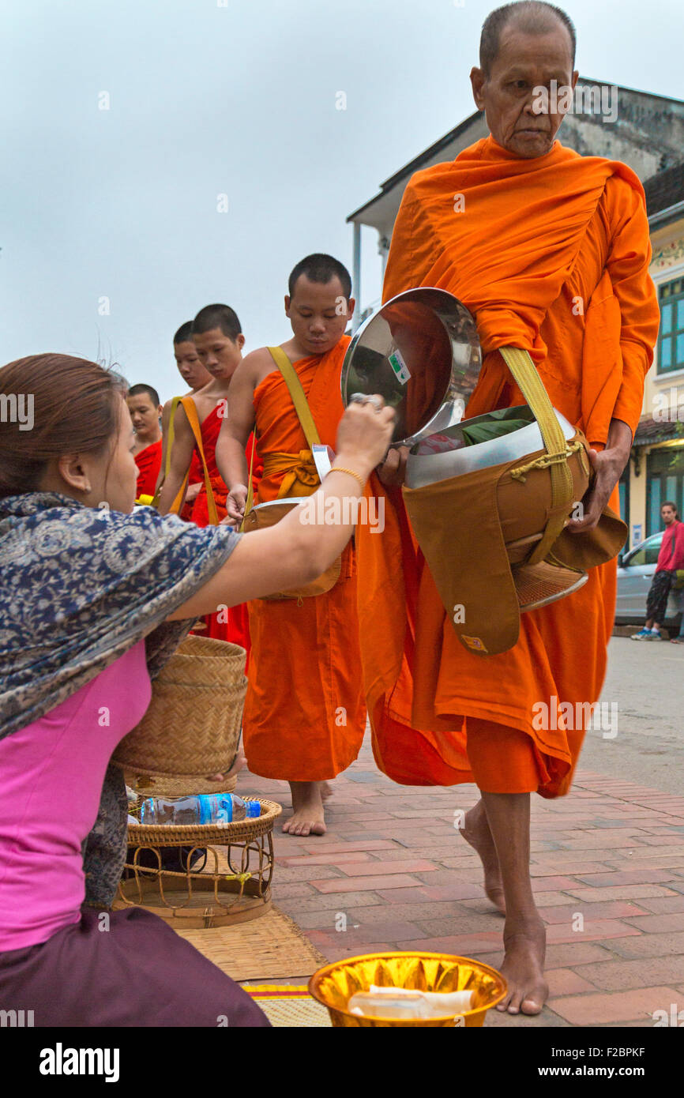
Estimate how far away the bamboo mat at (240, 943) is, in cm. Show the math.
Edges: (175, 928), (325, 963)
Actual size ~ 40.2 cm
Apparent size = sqrt((325 - 175)**2 + (963 - 928)**2) = 154 px
Focal length ~ 1110 px
Distance = focal length * actual size / apparent size = 1110 * 40.2 / 154 = 289.8 cm
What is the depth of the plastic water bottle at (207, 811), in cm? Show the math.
Edges: (139, 814), (261, 806)
Actual size ~ 39.0 cm
Apparent size = sqrt((261 - 139)**2 + (814 - 806)**2) = 122 px
Distance = focal length * actual size / apparent size = 1110 * 39.0 / 122 = 354.8 cm
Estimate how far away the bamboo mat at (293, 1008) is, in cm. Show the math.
Edges: (244, 988), (331, 1025)
Actual size ~ 20.2 cm
Apparent size = sqrt((331 - 244)**2 + (1025 - 988)**2) = 95 px
Distance = focal length * actual size / apparent size = 1110 * 20.2 / 95 = 236.0 cm
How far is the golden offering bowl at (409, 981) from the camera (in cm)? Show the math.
Edges: (308, 989), (506, 989)
Actual size ~ 35.7 cm
Apparent size = 506 - 308 = 198 px
Distance = focal length * actual size / apparent size = 1110 * 35.7 / 198 = 200.1 cm
